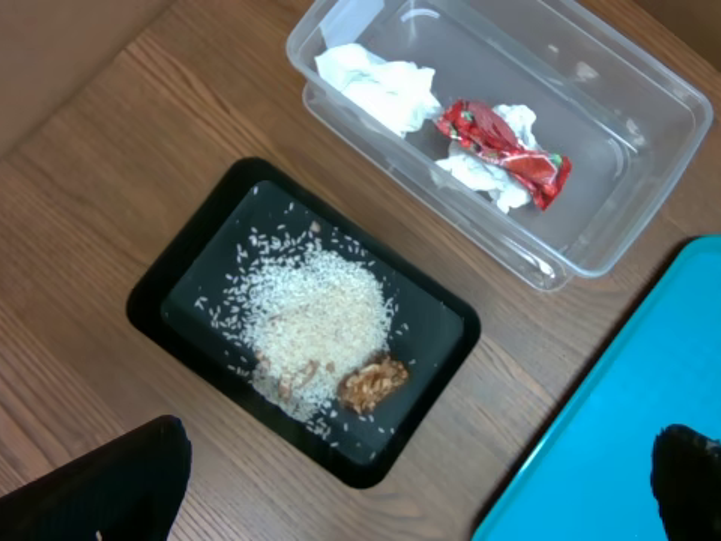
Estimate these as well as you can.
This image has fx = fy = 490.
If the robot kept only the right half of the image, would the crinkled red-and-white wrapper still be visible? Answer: yes
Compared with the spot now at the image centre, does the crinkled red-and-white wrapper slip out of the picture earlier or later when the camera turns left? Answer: earlier
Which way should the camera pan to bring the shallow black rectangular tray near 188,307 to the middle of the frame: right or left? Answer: left
